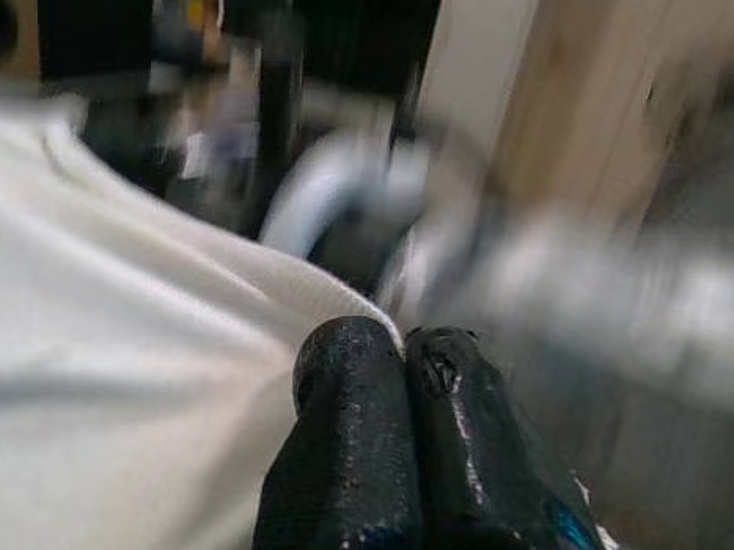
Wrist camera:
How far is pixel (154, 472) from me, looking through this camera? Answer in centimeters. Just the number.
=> 9
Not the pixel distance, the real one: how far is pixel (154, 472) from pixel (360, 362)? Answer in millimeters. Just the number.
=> 35
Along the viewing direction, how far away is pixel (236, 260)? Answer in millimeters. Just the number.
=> 110
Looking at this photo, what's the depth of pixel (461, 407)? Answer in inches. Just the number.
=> 3
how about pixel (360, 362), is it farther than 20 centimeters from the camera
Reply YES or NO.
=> NO
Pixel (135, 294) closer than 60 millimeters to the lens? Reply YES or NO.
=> NO
